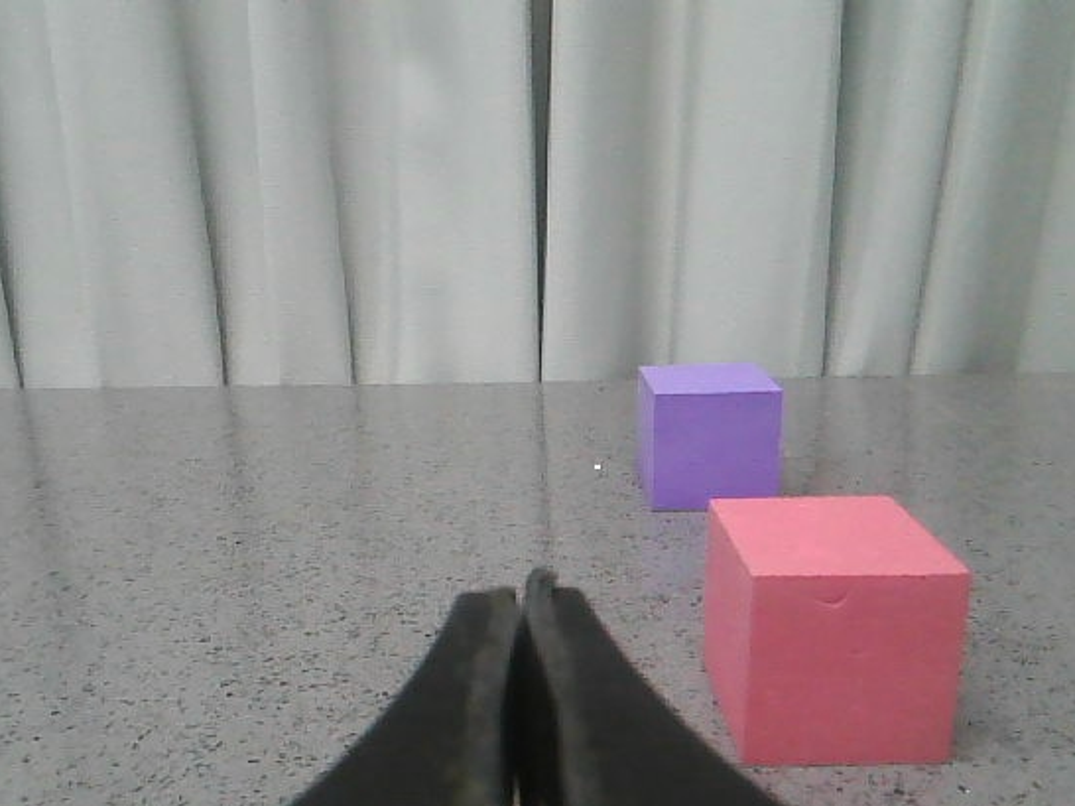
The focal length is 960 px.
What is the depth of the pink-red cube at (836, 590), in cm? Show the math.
Real size ≈ 8.1 cm
Edges: (836, 497), (836, 763)
Size in pixels = 763 - 497 = 266 px
Distance from the camera = focal length × real size / size in pixels = 960 × 8.1 / 266 = 29.2 cm
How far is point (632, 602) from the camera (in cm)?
37.9
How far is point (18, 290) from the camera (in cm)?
72.5
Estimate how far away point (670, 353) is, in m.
0.74
